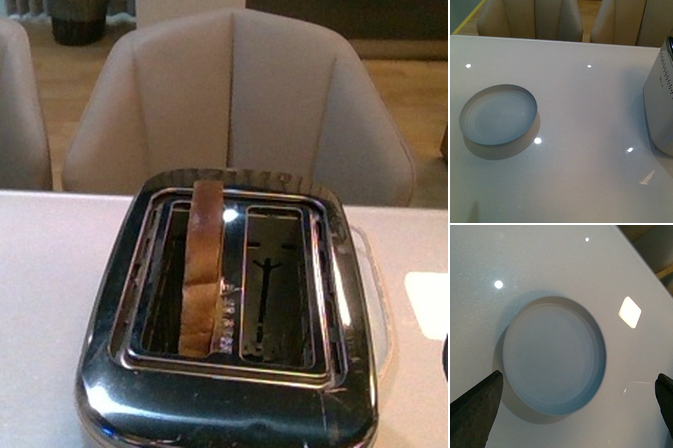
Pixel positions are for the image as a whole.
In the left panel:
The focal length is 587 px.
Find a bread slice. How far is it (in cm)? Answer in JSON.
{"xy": [201, 269], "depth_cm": 31.0}
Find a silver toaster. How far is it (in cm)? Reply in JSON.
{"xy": [235, 357], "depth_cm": 29.7}
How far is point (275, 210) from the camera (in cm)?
41.4
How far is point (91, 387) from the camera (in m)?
0.28
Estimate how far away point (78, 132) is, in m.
0.84
